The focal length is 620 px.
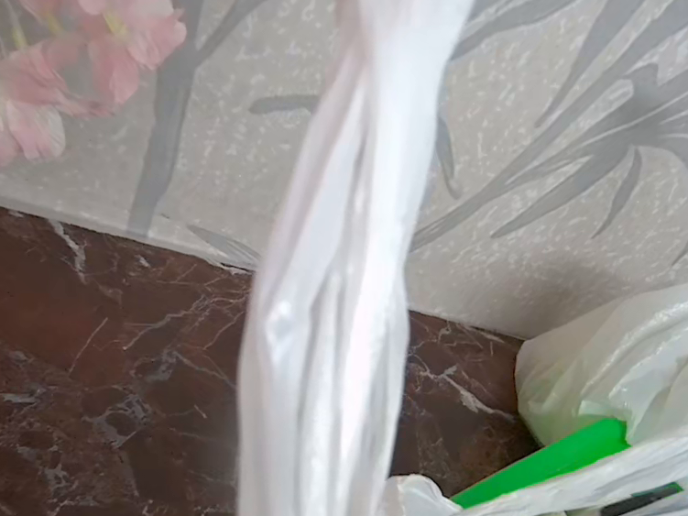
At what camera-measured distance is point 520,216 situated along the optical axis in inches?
25.46

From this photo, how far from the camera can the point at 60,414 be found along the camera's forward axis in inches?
15.06

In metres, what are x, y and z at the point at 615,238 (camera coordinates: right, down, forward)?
(0.289, -0.013, 0.694)

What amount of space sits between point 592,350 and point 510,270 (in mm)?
165

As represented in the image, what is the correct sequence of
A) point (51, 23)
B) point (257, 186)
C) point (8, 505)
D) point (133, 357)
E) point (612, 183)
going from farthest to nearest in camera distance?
point (612, 183), point (257, 186), point (133, 357), point (8, 505), point (51, 23)

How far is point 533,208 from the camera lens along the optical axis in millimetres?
646

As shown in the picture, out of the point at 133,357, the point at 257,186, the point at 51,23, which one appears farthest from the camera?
the point at 257,186

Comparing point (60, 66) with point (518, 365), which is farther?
point (518, 365)

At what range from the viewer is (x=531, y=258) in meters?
0.686

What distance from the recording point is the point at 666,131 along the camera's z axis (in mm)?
619

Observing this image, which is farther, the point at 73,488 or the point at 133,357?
the point at 133,357

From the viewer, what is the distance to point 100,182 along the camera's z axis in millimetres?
525

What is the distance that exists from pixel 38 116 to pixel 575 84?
47.3 centimetres

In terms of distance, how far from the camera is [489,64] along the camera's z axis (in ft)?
1.765

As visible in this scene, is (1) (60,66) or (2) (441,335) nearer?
(1) (60,66)

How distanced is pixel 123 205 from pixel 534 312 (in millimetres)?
471

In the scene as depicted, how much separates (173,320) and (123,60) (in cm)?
29.9

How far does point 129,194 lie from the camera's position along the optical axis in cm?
53.9

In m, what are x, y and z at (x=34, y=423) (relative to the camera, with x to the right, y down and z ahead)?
(-0.198, 0.099, 0.371)

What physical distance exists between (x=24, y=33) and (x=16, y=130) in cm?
2.7

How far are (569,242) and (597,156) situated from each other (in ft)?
0.320

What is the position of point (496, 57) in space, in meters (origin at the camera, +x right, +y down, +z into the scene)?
(0.121, -0.145, 0.537)

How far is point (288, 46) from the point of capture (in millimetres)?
493
